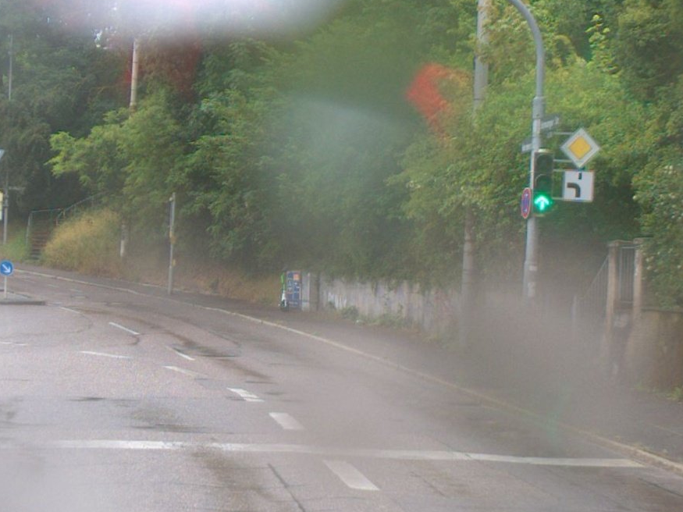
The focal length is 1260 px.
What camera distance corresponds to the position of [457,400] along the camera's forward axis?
1752 cm

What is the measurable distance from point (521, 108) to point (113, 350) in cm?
838

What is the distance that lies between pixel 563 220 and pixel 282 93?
1458 cm

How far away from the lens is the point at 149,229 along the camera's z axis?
46.9m

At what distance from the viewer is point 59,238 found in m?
53.9

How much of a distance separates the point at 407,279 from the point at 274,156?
296 inches

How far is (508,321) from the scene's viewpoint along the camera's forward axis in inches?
944

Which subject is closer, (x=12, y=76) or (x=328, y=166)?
(x=328, y=166)

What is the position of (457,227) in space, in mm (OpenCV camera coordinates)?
(2370, -550, 26088)

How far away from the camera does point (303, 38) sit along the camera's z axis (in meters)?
43.9

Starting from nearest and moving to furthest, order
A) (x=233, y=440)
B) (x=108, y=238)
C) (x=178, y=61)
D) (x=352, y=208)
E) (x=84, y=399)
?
(x=233, y=440) → (x=84, y=399) → (x=352, y=208) → (x=178, y=61) → (x=108, y=238)

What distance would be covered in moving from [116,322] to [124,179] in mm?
20582

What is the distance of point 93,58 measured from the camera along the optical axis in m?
61.5

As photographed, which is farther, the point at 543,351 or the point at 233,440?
the point at 543,351

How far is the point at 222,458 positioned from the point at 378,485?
66.2 inches

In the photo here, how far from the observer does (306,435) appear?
1278 cm

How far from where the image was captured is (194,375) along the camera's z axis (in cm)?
1915

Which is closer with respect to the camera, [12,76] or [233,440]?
[233,440]

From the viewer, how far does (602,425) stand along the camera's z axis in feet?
46.7

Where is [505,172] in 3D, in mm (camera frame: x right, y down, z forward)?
(2777, -1340, 21780)

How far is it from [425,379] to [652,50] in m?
5.79

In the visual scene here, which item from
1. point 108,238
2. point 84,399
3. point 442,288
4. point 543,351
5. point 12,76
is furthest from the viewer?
point 12,76

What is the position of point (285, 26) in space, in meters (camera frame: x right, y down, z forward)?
(-2.06, -8.00, 46.42)
